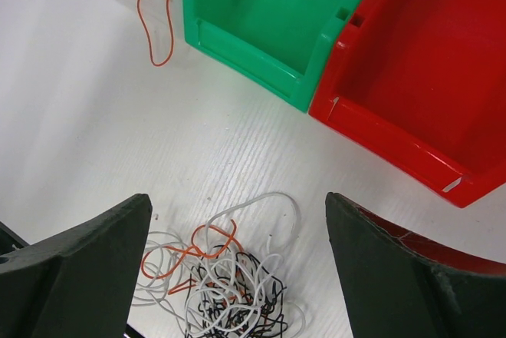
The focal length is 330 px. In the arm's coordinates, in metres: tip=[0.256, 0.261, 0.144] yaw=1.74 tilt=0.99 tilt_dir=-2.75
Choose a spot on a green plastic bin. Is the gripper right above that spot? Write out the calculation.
Green plastic bin: pixel (264, 21)
Going straight down, the gripper lands at: (288, 191)
Offset right in the picture ≈ -0.020 m
Offset up in the picture ≈ 0.146 m
Picture right, in the arm's axes = (cos(yaw), sin(yaw)) = (cos(1.74), sin(1.74)) = (-0.168, 0.986)
Picture up, in the arm's axes = (-sin(yaw), cos(yaw)) = (-0.986, -0.168)
Move = offset right × picture right + offset up × picture up = -0.020 × (-0.168, 0.986) + 0.146 × (-0.986, -0.168) = (-0.141, -0.044) m
Target = tip + move = (0.256, 0.261) + (-0.141, -0.044) = (0.115, 0.217) m
Distance to move = √((-0.141)² + (-0.044)²) = 0.148 m
Lined up (within 0.02 m)? 0.148 ≥ 0.02, so no
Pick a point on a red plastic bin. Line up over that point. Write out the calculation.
Red plastic bin: pixel (442, 87)
Going straight down, the gripper lands at: (288, 191)
Offset right in the picture ≈ 0.115 m
Offset up in the picture ≈ 0.078 m
Picture right, in the arm's axes = (cos(yaw), sin(yaw)) = (cos(1.74), sin(1.74)) = (-0.168, 0.986)
Picture up, in the arm's axes = (-sin(yaw), cos(yaw)) = (-0.986, -0.168)
Move = offset right × picture right + offset up × picture up = 0.115 × (-0.168, 0.986) + 0.078 × (-0.986, -0.168) = (-0.096, 0.100) m
Target = tip + move = (0.256, 0.261) + (-0.096, 0.100) = (0.160, 0.361) m
Distance to move = √((-0.096)² + 0.100²) = 0.139 m
Lined up already (within 0.02 m)? 0.139 ≥ 0.02, so no
